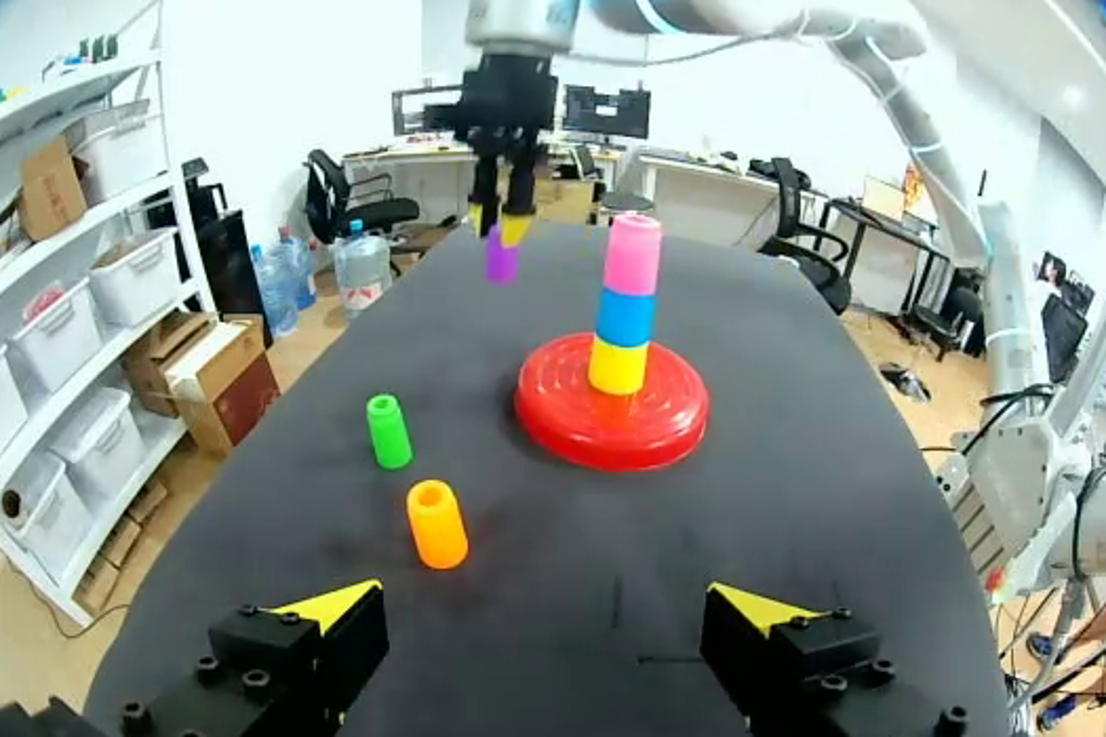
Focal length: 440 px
1. Looking from the camera, on which side of the pink cylinder @ <633, 236> would you find the green cylinder @ <390, 441>, left or right?
left
2. Which side of the orange cylinder @ <432, 506>, right or left in the image, would need padding to protect it from a sideways knock against the pink cylinder @ <633, 236>?
right
3. Zoomed in at the top of this image and scrolling down, which of the purple cylinder @ <502, 257> or the orange cylinder @ <432, 506> comes into view first?
the purple cylinder
